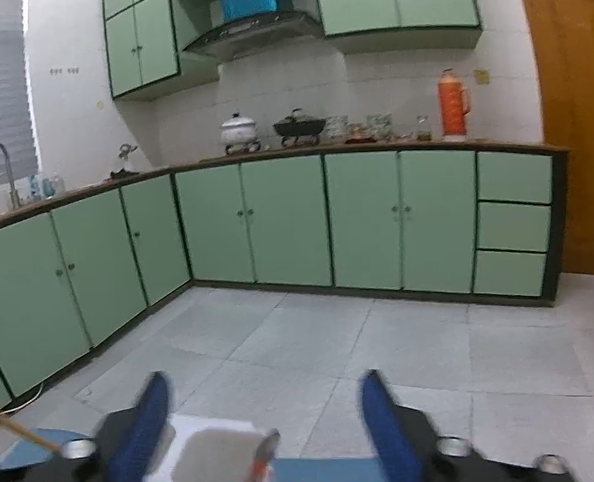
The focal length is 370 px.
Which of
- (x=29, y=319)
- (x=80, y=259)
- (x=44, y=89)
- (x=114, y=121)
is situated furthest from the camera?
(x=114, y=121)

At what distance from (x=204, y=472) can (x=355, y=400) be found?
38.76 inches

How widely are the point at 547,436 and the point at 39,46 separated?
303.0cm

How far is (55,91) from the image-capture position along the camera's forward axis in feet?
5.759

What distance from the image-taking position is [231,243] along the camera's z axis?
2063mm

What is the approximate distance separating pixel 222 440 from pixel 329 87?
7.195 ft

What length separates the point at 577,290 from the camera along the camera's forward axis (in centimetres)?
161.1

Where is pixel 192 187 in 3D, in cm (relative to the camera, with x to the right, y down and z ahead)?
(-60.1, -31.8, 204.4)

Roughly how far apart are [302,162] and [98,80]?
1.572 meters

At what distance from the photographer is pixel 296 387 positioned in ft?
3.957

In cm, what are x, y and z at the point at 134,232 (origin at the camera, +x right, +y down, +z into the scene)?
(-84.9, -5.8, 178.0)

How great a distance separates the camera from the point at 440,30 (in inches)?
57.04

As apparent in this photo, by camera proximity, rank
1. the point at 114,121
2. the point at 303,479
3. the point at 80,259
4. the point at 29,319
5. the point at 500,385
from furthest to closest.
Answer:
the point at 114,121, the point at 80,259, the point at 29,319, the point at 500,385, the point at 303,479

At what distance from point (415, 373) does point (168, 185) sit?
5.447 ft

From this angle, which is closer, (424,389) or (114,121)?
(424,389)

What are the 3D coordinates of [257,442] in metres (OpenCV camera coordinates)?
(-0.028, 0.152, 0.244)

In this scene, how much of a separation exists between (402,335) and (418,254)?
0.421 metres

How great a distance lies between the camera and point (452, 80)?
144.6 cm

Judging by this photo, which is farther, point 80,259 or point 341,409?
point 80,259

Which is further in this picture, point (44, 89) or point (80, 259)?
point (44, 89)

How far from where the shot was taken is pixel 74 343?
1.373 metres

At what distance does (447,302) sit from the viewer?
1.696 m

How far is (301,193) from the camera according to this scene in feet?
5.976
